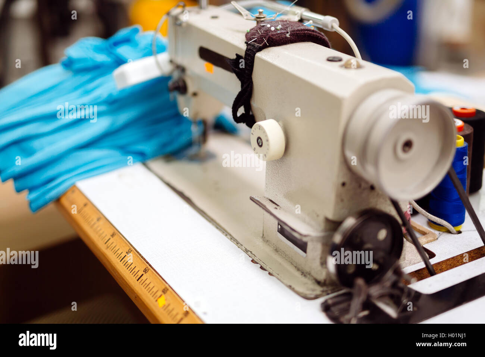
How wide does the wooden ruler measure? (in centimetres) Digits only.
Answer:
4.2
I'm curious how wide the white cord at x=433, y=217 is. (in centimetres) Digits only.
Answer:
0.7
Find the real distance, not the image one, between the wooden ruler at x=125, y=261 and the blue thread spool at x=449, y=194. (in centimetres) Digits only.
Answer:
41.6
